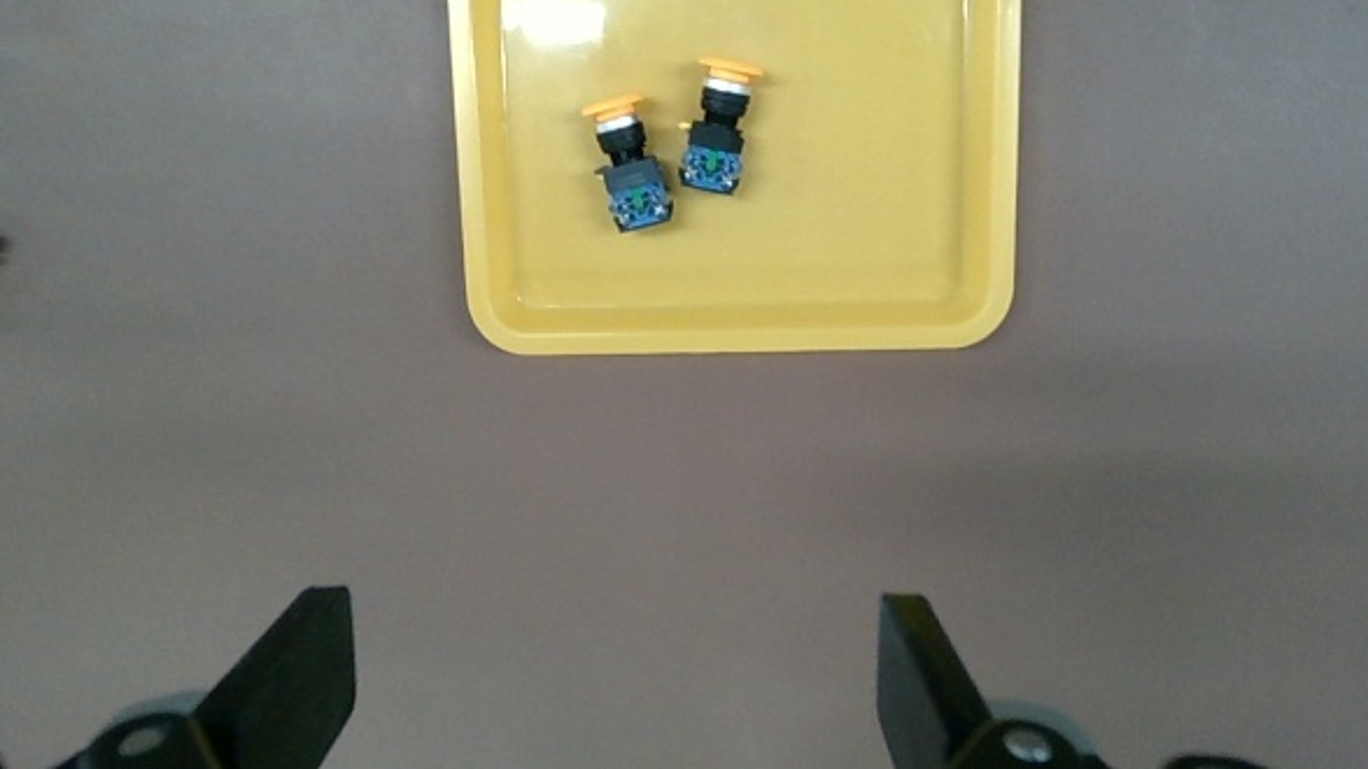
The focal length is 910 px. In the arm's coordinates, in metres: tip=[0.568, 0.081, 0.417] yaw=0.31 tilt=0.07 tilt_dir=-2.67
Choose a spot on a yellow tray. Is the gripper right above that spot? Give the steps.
Yellow tray: at (868, 229)
Going straight down, the gripper lands at: (705, 295)
Gap right in the picture ≈ 0.103 m
Gap up in the picture ≈ 0.042 m
Picture right, in the arm's axes = (cos(yaw), sin(yaw)) = (cos(0.31), sin(0.31)) = (0.952, 0.305)
Picture up, in the arm's axes = (-sin(yaw), cos(yaw)) = (-0.305, 0.952)
Move = gap right * picture right + gap up * picture up = 0.103 * (0.952, 0.305) + 0.042 * (-0.305, 0.952) = (0.085, 0.071) m
New position = tip + move = (0.568, 0.081) + (0.085, 0.071) = (0.653, 0.152) m
Distance to move = sqrt(0.085^2 + 0.071^2) = 0.111 m
Lined up (within 0.02 m)? 0.111 >= 0.02, so no
